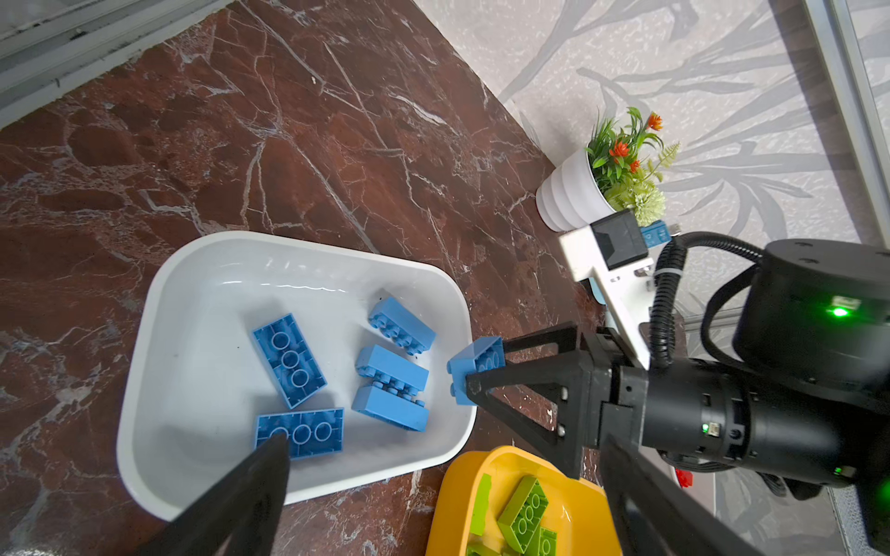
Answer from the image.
What about the white plastic tub at pixel (239, 279), within 0.13 m of the jaw tips? Return a boolean. Answer: false
Find the offset of the green brick at pixel (520, 516) from the fingertip point, expressed in the gripper frame. Answer: 0.09 m right, 0.29 m down and 0.13 m forward
